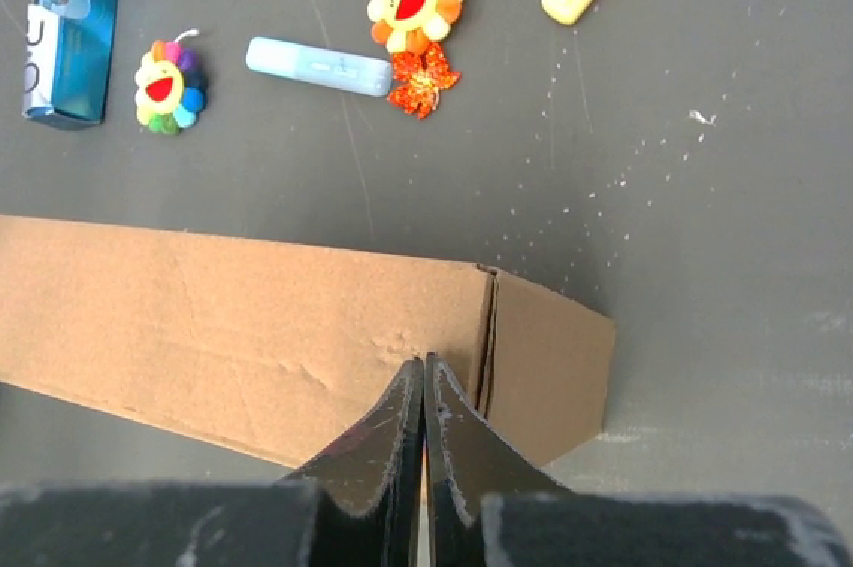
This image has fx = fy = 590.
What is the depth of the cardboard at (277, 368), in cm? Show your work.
Physical span: about 6.2 cm
Edge pixels: (268, 459), (291, 245)
Span in pixels = sqrt((291 - 268)^2 + (459 - 245)^2) = 215 px
Distance from the camera = focal length * physical span / span in pixels = 590 * 6.2 / 215 = 17.0 cm
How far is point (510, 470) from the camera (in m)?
0.081
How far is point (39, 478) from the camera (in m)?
0.514
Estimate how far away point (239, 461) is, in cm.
41.3
